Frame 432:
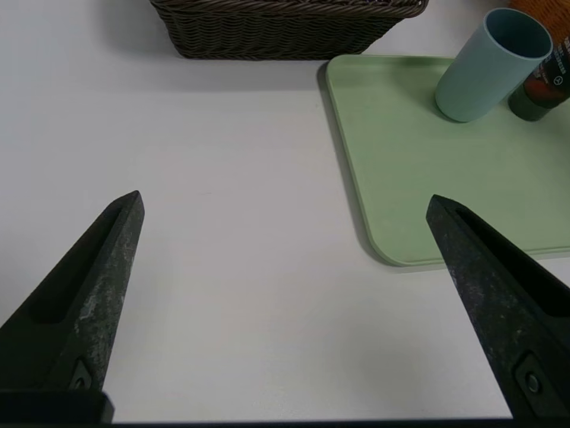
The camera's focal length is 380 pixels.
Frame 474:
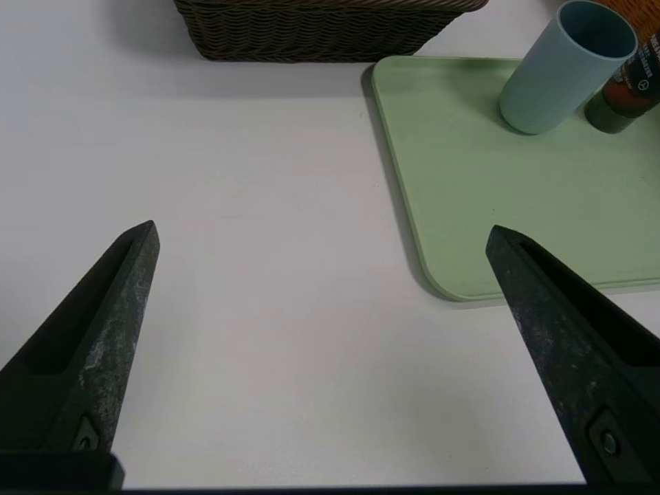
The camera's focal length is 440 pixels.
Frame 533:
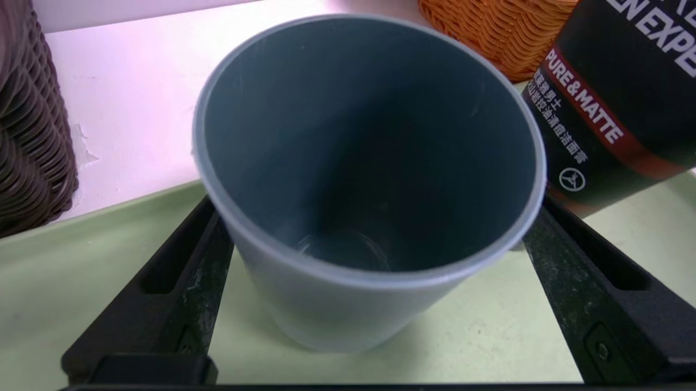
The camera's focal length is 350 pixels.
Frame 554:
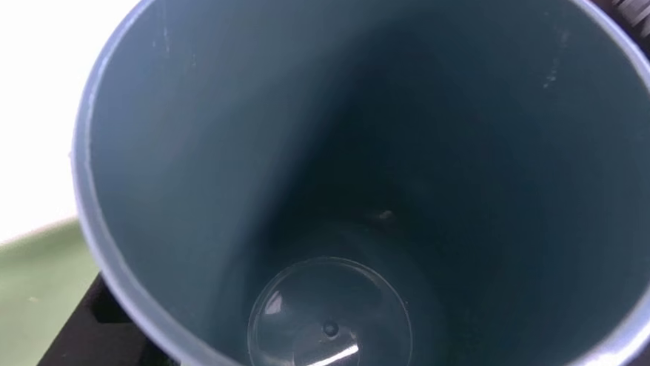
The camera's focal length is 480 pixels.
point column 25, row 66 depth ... 22.4 centimetres
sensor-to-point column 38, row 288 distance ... 16.5 centimetres
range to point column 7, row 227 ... 17.8 centimetres
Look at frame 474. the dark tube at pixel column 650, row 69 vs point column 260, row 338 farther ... the dark tube at pixel column 650, row 69
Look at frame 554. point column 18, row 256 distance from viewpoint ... 16.5 centimetres
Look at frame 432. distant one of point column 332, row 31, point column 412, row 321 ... point column 332, row 31
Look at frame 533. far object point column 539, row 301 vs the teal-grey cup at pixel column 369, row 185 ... point column 539, row 301
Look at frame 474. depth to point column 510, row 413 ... 33.7 centimetres
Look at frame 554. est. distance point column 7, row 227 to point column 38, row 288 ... 3.2 centimetres
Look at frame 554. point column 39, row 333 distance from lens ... 15.8 centimetres
